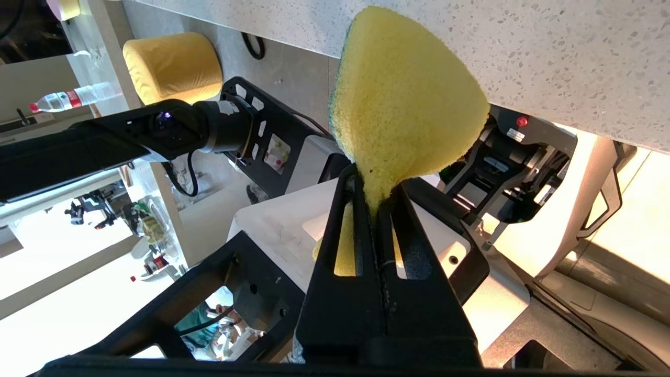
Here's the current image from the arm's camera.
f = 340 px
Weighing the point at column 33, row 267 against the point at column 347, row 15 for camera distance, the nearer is the point at column 347, row 15.
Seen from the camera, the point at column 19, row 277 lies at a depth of 10.3 ft.
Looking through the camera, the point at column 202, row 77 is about 7.1 ft away.
